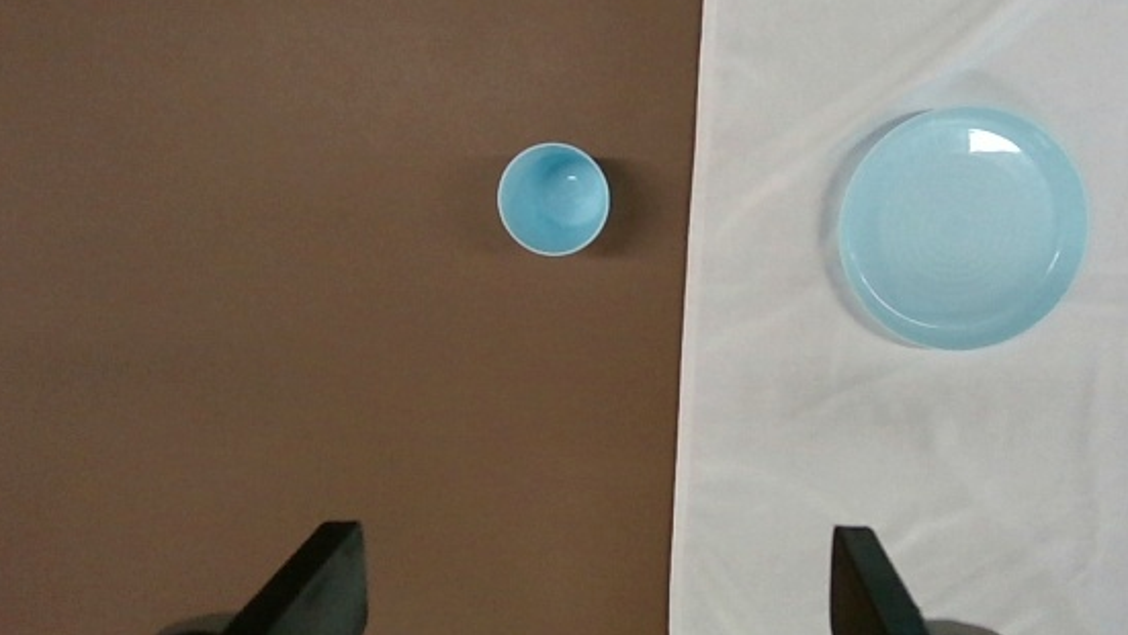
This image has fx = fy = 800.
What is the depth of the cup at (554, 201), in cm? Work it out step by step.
True size ≈ 8.5 cm
Opposite edges: (554, 144), (554, 257)
Size in pixels = 257 - 144 = 113 px
Distance from the camera = focal length * true size / size in pixels = 800 * 8.5 / 113 = 60.2 cm
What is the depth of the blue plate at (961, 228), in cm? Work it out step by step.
True size ≈ 18.9 cm
Opposite edges: (836, 228), (1086, 228)
Size in pixels = 1086 - 836 = 250 px
Distance from the camera = focal length * true size / size in pixels = 800 * 18.9 / 250 = 60.5 cm
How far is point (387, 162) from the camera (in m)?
0.62
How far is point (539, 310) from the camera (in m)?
0.64
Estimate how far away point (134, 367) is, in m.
0.66
